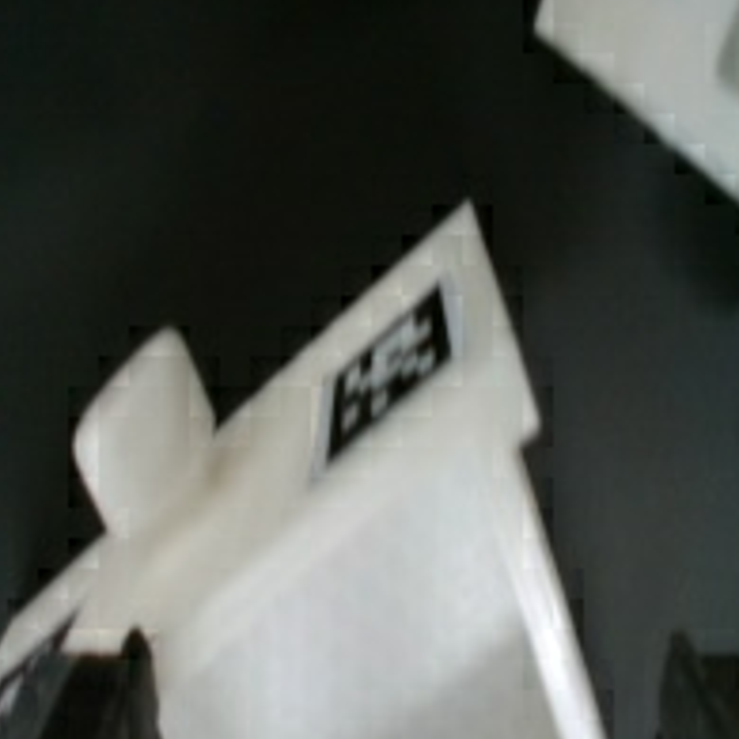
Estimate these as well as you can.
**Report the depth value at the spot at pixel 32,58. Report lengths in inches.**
4.3

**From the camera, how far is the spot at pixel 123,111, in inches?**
4.4

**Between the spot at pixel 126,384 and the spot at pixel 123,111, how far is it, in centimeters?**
3.0

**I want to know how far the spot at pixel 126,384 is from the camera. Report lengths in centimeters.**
10.2

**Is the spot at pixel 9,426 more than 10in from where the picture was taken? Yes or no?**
no

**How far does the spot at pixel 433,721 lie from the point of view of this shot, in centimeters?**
13.6

